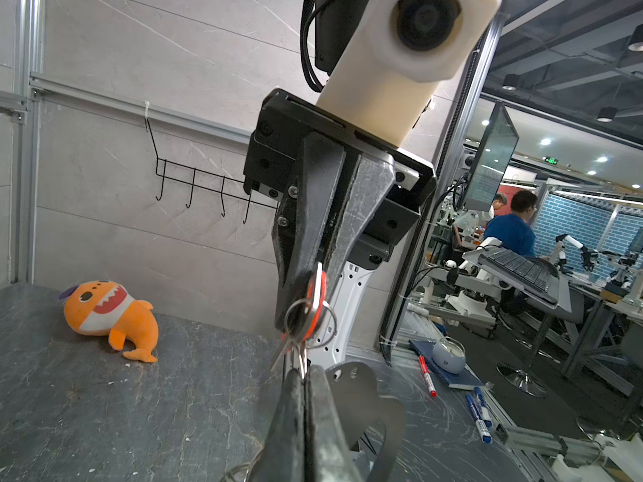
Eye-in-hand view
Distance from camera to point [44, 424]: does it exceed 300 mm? yes
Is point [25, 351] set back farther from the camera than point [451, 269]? no
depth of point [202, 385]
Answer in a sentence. Point [202, 385] sits 567 mm from the camera.
